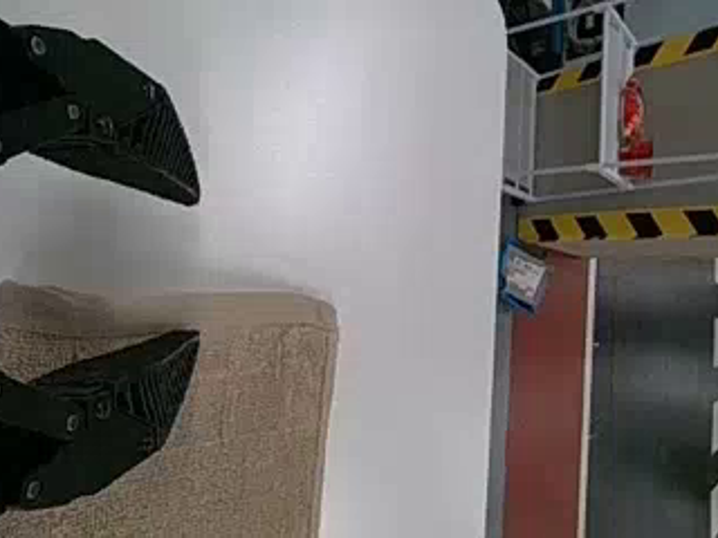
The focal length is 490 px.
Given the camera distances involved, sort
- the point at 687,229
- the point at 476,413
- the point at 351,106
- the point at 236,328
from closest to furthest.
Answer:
the point at 236,328 < the point at 351,106 < the point at 476,413 < the point at 687,229

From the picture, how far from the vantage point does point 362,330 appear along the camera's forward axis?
0.305 metres

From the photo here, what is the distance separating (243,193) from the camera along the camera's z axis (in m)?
0.249

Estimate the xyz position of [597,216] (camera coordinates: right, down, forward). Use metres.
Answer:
(0.911, -0.201, 1.824)

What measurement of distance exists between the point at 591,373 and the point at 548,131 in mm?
1486

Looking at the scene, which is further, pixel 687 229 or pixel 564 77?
pixel 564 77

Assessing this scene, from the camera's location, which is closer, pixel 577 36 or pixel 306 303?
pixel 306 303

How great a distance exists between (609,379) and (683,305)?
1.943m

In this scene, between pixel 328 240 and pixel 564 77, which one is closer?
pixel 328 240

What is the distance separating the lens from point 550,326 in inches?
96.18

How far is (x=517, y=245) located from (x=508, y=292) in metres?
0.251

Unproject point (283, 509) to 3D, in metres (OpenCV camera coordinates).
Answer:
(-0.040, 0.130, 0.262)

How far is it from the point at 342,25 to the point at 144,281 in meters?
0.190

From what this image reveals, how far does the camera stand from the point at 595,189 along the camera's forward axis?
1807 millimetres

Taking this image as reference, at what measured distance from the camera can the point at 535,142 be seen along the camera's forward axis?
2.036 m

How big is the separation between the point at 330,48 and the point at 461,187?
0.147 metres

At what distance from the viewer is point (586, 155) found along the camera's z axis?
1880mm

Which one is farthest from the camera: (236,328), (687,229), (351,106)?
(687,229)

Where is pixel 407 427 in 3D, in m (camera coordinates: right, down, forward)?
(0.033, 0.109, 0.334)

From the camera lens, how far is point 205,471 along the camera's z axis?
0.757 feet

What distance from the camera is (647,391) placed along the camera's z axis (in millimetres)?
3510

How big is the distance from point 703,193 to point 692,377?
12.399 feet

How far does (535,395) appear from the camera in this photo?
7.737 ft
